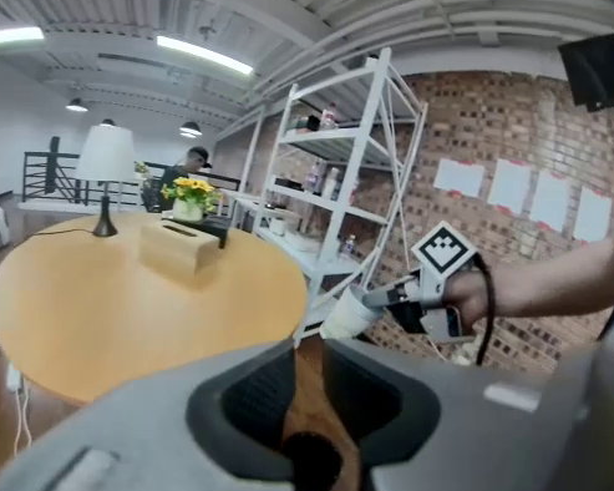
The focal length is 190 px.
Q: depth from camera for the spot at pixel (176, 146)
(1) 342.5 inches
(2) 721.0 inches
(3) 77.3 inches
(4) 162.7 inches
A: 4
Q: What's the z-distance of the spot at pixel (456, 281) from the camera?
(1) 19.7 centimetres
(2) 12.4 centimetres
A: 1
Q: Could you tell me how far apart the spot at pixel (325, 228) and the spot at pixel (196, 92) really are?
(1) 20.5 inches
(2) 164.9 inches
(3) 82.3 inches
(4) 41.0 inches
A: 2
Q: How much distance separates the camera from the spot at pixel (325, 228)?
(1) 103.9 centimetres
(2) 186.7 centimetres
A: 2
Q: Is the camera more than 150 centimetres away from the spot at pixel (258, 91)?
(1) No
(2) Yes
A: 2
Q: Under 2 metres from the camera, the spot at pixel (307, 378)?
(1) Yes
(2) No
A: 1
